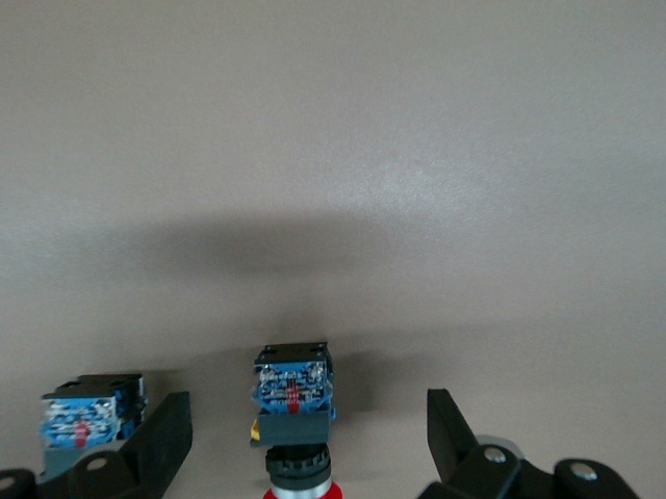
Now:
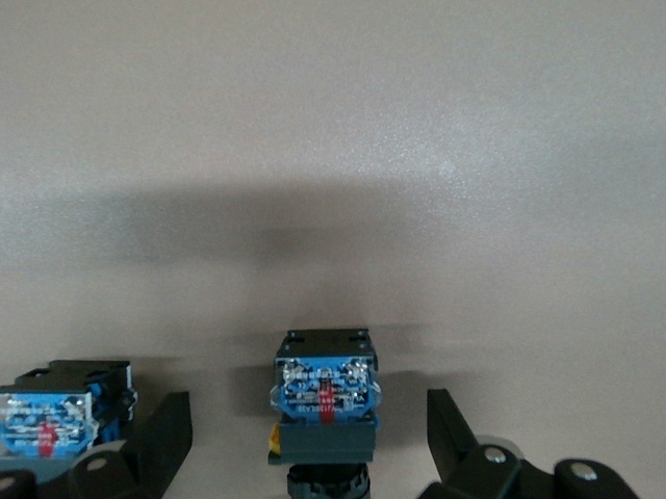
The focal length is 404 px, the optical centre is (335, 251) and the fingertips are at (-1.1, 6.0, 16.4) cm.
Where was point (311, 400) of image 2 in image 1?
[281, 396]
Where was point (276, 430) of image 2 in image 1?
[256, 421]
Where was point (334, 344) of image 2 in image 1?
[298, 354]
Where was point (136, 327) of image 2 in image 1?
[147, 345]
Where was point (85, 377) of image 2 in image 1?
[109, 386]
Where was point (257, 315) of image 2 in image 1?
[241, 332]
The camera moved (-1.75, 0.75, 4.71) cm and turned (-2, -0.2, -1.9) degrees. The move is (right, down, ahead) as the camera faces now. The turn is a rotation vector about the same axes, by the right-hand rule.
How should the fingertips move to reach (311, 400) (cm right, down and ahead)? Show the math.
Same point in image 1: (281, 396)
Lens distortion: small
With the camera's turn undone = (281, 396) rotated by (2, 0.2, 1.9) degrees = (279, 378)
Shift in x = 279 − 311 = -32 px
Pixels from centre = 279 − 335 = -56 px
Depth = (focal length × move right − pixels from centre × move ahead) ÷ shift = (404 × (-1.75) − (-56) × 4.71) ÷ (-32) = (-707 − (-263.76)) ÷ (-32) = -443.24 ÷ (-32) = 13.9 cm
Right of the camera = (x − centre x) × depth ÷ focal length = (311 − 335) × 13.9 ÷ 404 = -0.8 cm
Down from the camera = (y − centre y) × depth ÷ focal length = (400 − 251) × 13.9 ÷ 404 = 5.1 cm
Offset = (right, down, depth) − fingertips = (-0.8, 5.1, 13.9) − (-1.1, 6.0, 16.4) = (0.3, -0.9, -2.5) cm
Between the fingers? maybe
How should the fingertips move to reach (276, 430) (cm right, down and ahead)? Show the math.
Same point in image 1: (256, 421)
Lens distortion: small
With the camera's turn undone = (256, 421) rotated by (2, 0.2, 1.9) degrees = (253, 402)
Shift in y = 402 − 430 = -28 px
Pixels from centre = 402 − 251 = 151 px
Depth = (focal length × move down − pixels from centre × move ahead) ÷ shift = (404 × 0.75 − 151 × 4.71) ÷ (-28) = (303 − 711.21) ÷ (-28) = -408.21 ÷ (-28) = 14.6 cm
Right of the camera = (x − centre x) × depth ÷ focal length = (276 − 335) × 14.6 ÷ 404 = -2.1 cm
Down from the camera = (y − centre y) × depth ÷ focal length = (430 − 251) × 14.6 ÷ 404 = 6.5 cm
Offset = (right, down, depth) − fingertips = (-2.1, 6.5, 14.6) − (-1.1, 6.0, 16.4) = (-1.0, 0.5, -1.8) cm
Between the fingers? yes
